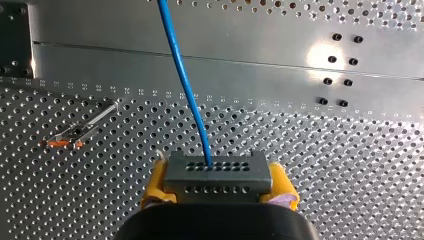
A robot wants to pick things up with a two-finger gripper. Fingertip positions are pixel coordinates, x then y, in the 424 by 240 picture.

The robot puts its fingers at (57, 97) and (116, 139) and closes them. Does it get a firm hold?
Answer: No

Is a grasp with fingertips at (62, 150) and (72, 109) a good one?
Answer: Yes

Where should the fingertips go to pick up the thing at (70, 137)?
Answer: [[77, 116], [82, 148]]

